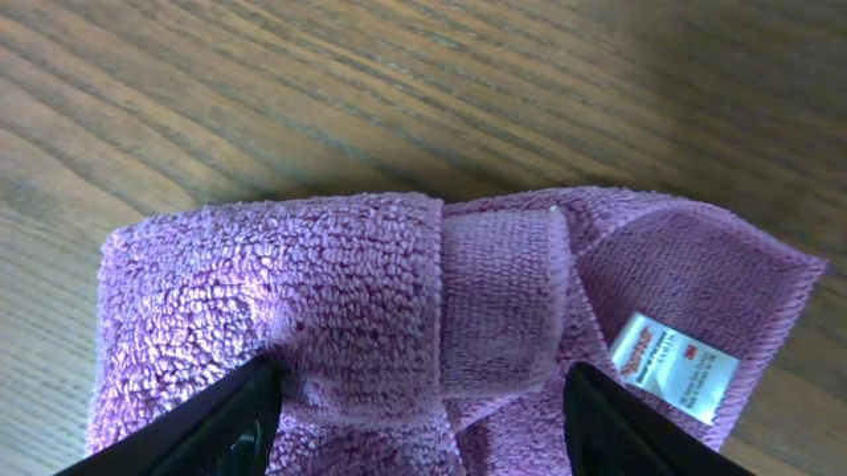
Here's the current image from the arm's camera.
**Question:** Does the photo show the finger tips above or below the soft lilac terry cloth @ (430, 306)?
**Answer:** Below.

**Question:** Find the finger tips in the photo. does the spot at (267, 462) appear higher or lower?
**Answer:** Lower.

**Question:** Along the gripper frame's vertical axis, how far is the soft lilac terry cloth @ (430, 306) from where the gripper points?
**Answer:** 16 mm up.

